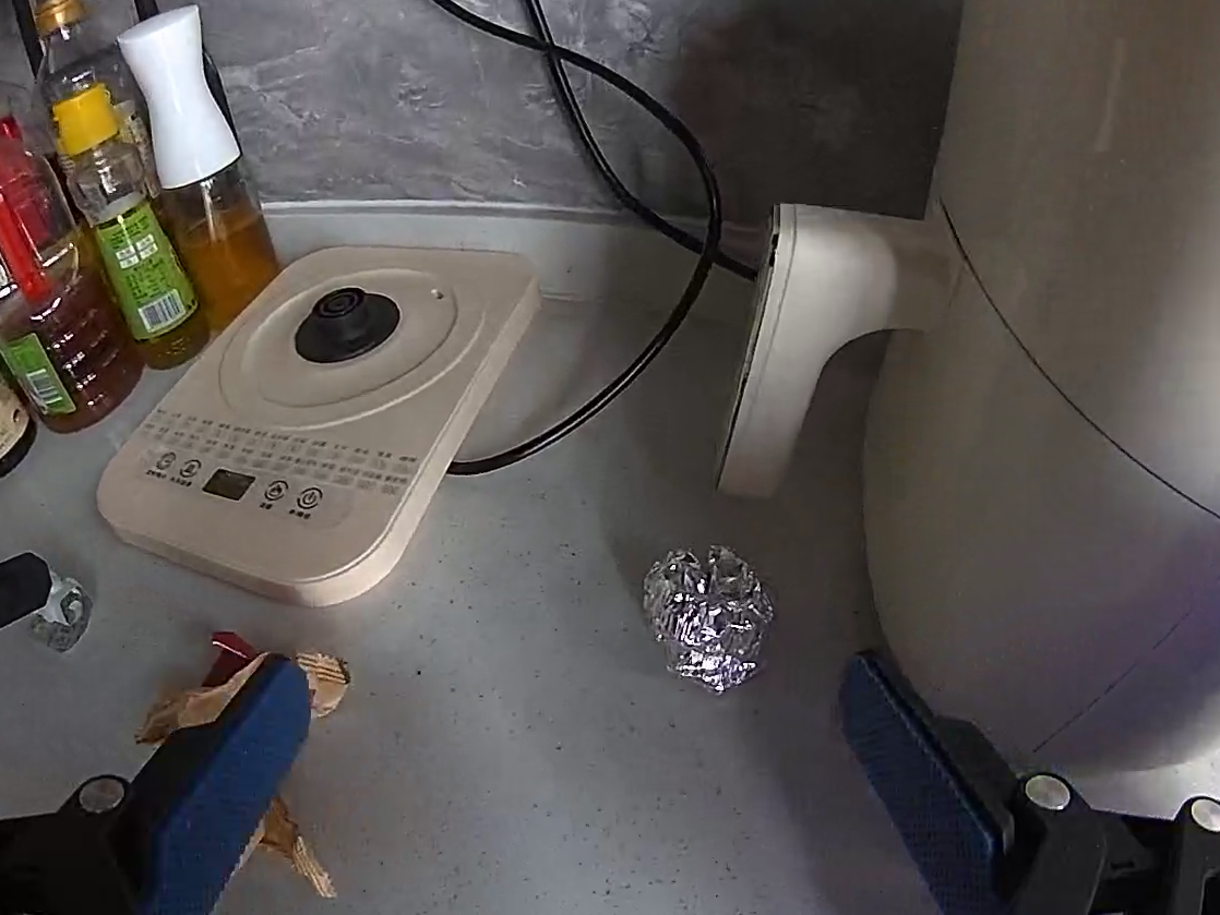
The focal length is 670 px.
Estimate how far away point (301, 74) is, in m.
0.323
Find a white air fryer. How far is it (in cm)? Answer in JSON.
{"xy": [1119, 268], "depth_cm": 8.9}
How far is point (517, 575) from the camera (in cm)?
25.3
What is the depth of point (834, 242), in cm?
16.4
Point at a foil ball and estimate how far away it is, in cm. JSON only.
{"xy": [707, 609], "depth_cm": 19.3}
